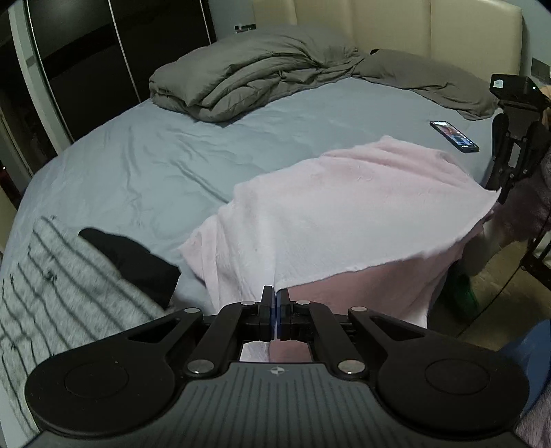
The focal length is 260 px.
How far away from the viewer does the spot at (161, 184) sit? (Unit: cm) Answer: About 54.9 centimetres.
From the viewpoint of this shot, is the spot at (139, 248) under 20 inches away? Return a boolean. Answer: True
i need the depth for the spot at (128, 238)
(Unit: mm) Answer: About 295 millimetres.
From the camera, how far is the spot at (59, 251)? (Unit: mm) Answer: About 225 millimetres.
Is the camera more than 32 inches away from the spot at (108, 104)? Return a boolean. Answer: True
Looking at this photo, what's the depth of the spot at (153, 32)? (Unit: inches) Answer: About 67.6 inches.
